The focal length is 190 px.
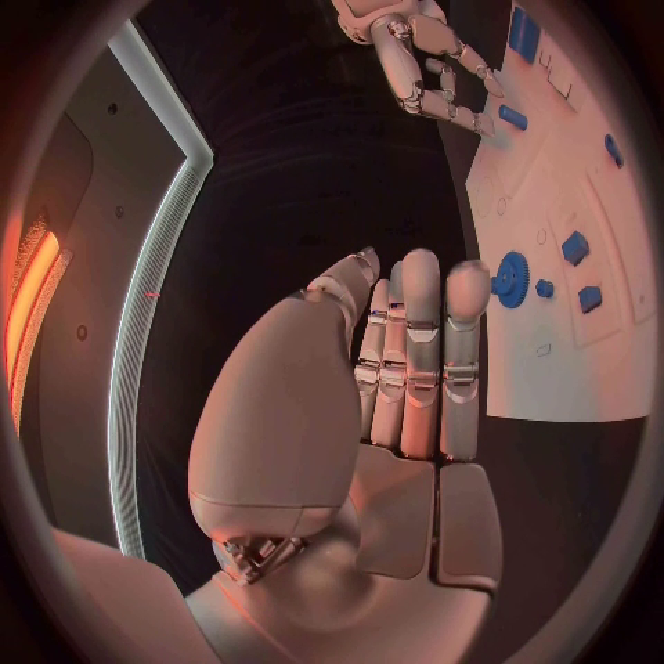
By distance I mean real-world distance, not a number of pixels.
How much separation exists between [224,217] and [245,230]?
283 millimetres

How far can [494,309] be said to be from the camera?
23.5cm

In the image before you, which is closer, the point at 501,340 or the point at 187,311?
the point at 501,340

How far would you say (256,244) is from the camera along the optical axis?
895 millimetres

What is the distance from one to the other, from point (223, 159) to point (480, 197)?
6.623 feet

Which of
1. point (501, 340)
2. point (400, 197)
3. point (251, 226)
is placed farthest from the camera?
point (251, 226)

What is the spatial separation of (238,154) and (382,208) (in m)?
1.407

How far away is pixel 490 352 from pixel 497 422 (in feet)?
0.304

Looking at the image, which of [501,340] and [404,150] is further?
[404,150]

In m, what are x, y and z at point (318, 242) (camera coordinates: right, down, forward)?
(-0.073, -0.317, 0.791)

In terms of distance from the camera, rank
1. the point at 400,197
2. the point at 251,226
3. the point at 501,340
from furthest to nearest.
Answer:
the point at 251,226 > the point at 400,197 > the point at 501,340

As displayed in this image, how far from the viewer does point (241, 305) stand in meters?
0.839

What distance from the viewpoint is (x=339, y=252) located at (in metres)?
0.753

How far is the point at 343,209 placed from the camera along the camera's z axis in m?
0.796

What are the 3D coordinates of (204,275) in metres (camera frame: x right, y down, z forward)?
(-0.805, -0.279, 0.970)

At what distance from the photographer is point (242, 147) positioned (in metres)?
1.240

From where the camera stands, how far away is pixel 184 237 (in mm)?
1160

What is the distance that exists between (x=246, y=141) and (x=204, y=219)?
71.9cm

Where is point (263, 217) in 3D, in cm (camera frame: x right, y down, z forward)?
(-39.8, -50.9, 92.6)

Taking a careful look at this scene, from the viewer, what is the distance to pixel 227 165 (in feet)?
4.069

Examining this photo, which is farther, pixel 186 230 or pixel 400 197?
pixel 186 230

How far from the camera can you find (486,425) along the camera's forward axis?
23.6 centimetres

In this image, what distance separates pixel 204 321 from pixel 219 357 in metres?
0.228
